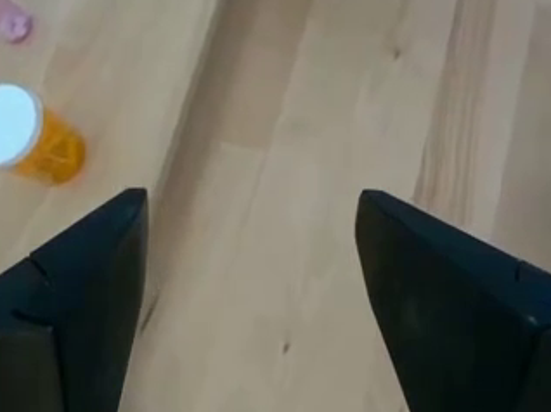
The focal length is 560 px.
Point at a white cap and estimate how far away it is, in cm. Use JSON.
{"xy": [0, 123], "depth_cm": 29.7}
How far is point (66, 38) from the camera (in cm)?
38.7
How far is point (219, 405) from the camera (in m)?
0.330
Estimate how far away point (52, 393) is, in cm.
6.0
